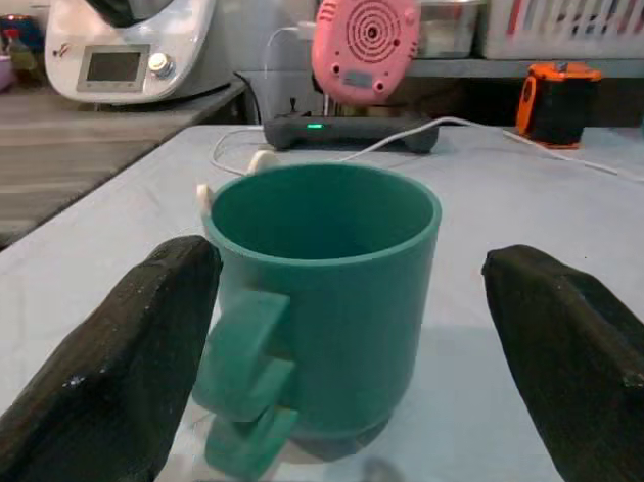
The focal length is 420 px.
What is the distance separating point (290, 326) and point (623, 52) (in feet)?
2.011

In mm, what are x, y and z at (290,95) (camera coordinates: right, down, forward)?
(-73, -336, 958)

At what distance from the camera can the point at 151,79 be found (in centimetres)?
65.9

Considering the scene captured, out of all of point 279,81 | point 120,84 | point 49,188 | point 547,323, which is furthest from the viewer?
point 279,81

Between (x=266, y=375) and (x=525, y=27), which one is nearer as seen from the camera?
(x=266, y=375)

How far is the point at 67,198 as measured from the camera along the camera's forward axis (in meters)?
0.385

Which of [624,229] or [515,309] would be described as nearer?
[515,309]

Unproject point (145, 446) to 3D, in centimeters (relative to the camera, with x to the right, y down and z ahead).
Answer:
(-2.8, 3.2, 6.6)

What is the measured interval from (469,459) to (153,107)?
2.335 ft

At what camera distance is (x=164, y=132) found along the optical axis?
0.576 meters

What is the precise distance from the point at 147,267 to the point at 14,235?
34.2cm

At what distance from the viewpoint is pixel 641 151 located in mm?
473

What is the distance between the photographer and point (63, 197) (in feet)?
1.270

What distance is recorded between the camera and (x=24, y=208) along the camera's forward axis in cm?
37.0

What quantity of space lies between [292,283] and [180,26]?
698 millimetres

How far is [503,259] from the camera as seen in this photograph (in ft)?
0.302

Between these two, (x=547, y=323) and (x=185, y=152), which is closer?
(x=547, y=323)

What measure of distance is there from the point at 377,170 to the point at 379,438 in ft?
0.360

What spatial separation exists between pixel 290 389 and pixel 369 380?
2.6cm

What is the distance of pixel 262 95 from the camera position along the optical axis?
96.5cm

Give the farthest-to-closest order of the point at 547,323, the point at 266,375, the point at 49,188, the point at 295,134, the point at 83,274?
the point at 295,134 → the point at 49,188 → the point at 83,274 → the point at 266,375 → the point at 547,323

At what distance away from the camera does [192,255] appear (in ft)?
0.276

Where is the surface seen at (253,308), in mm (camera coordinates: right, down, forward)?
(-18, 18, 111)
